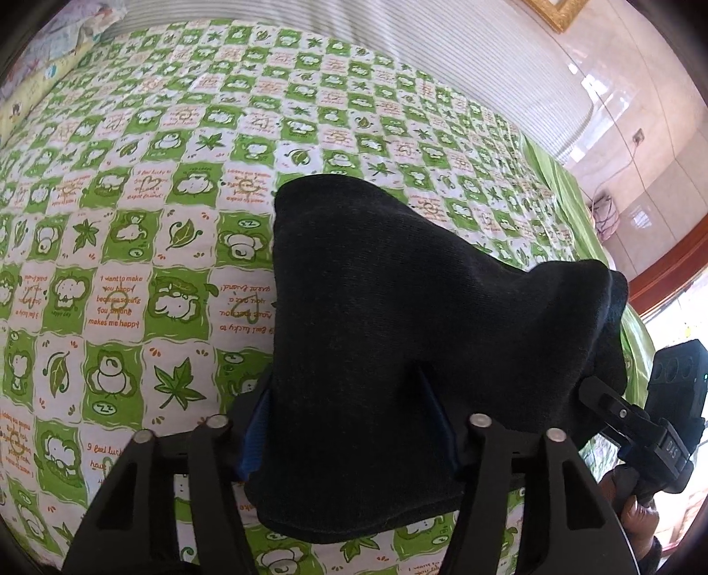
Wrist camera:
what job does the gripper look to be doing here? folding a garment
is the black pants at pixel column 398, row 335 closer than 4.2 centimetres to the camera No
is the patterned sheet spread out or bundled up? It's spread out flat.
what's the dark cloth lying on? It's lying on a green and white patterned sheet.
